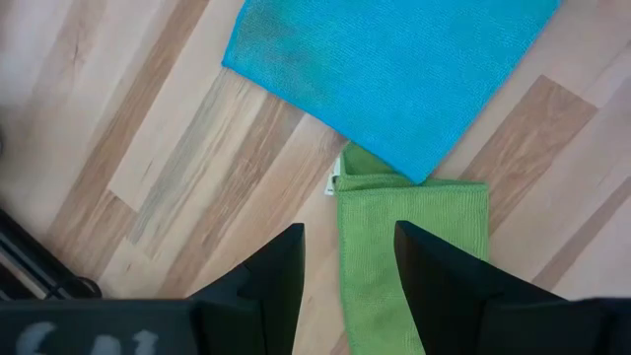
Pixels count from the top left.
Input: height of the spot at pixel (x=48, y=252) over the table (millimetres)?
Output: 0 mm
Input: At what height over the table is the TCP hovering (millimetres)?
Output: 158 mm
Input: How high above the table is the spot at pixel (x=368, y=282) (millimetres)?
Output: 15 mm
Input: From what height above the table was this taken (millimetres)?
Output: 265 mm
